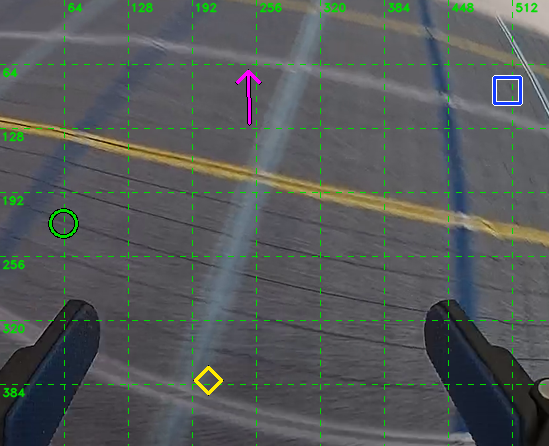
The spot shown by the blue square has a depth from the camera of 27 cm.
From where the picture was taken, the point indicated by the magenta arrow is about 25 cm away.
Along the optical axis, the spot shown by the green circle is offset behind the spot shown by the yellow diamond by 3 cm.
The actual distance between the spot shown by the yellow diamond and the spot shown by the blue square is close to 30 cm.
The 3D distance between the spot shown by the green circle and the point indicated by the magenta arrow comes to 15 cm.
